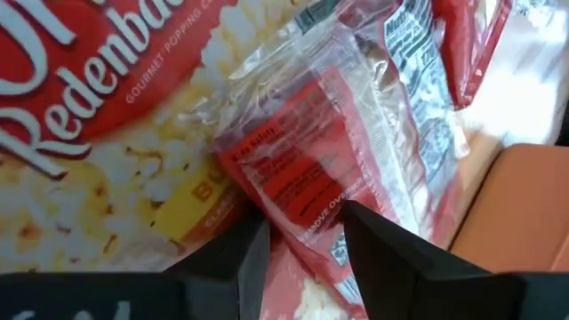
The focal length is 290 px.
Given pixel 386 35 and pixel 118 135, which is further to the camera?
pixel 386 35

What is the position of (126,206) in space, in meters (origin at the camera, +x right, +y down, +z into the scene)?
(-0.039, 0.011, 0.072)

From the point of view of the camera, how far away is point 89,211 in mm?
67

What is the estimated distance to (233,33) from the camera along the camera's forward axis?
0.237 ft

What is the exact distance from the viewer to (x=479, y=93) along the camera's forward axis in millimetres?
218

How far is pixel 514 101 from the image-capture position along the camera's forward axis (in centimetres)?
28.2

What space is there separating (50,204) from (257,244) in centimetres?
4.7

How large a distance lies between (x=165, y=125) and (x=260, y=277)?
0.050 m

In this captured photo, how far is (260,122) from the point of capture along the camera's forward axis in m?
0.083

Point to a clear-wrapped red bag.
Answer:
(302, 169)

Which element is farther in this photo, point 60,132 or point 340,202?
point 340,202

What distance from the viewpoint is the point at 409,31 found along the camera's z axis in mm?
118

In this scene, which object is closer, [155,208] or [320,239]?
[155,208]

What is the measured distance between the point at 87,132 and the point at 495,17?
0.209 meters

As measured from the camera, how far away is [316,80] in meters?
0.090

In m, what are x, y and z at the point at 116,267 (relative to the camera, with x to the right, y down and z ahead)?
(-0.044, 0.028, 0.076)

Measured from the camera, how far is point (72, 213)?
6.5cm

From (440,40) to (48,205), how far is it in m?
0.164
